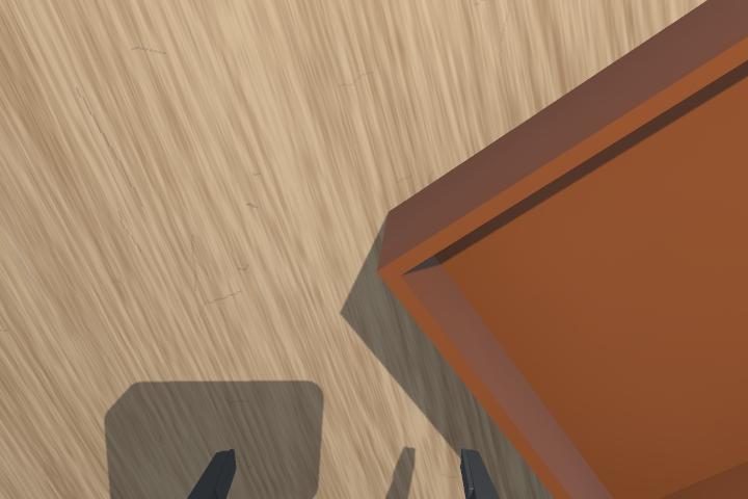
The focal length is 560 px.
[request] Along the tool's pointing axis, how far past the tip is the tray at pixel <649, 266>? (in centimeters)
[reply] 4.2 centimeters
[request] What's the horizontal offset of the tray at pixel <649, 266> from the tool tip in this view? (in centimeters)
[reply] right by 9.7 centimeters
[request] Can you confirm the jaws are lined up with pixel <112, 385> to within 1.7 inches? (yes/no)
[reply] no
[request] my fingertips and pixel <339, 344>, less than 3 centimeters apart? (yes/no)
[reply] no
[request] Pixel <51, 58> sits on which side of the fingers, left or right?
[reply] left
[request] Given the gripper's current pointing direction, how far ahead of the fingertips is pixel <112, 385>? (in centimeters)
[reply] 6.0 centimeters
